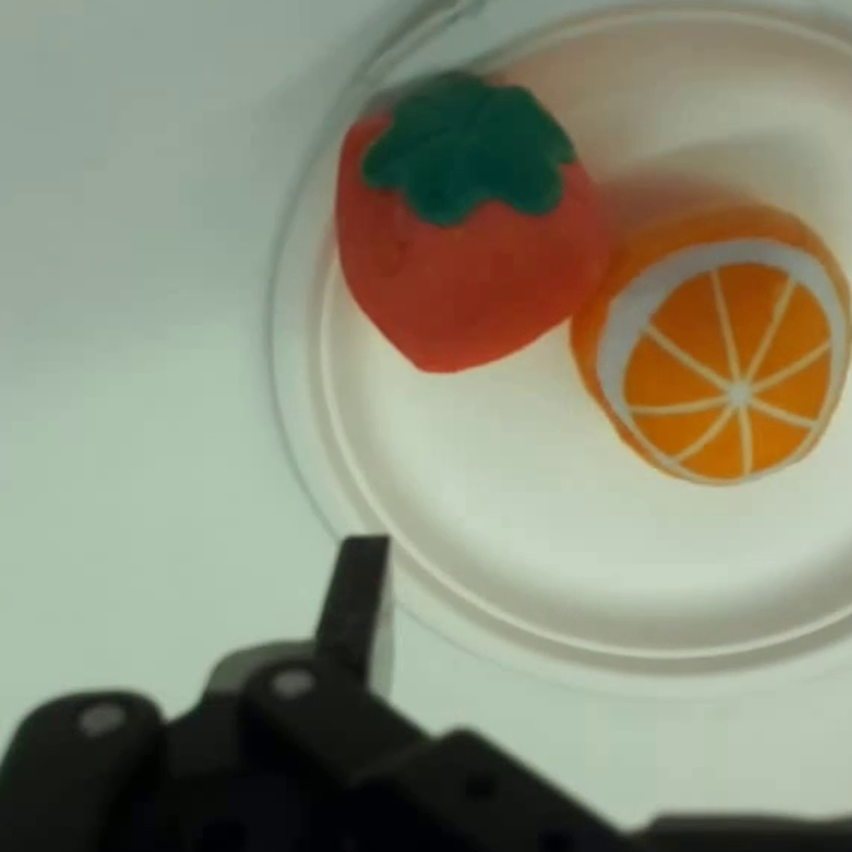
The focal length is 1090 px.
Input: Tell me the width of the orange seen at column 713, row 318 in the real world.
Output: Measured across, the orange seen at column 713, row 318 comes to 5.3 cm.
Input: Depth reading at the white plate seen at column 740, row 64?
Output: The white plate seen at column 740, row 64 appears at a camera distance of 21.7 cm.
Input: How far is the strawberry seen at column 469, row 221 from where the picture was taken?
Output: From the lens, the strawberry seen at column 469, row 221 is about 19.7 cm away.
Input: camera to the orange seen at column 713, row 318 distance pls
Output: Judging by eye, the orange seen at column 713, row 318 is 20.4 cm from the camera.
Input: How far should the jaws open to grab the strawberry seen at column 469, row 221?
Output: The real-world width of the strawberry seen at column 469, row 221 is close to 4.8 cm.
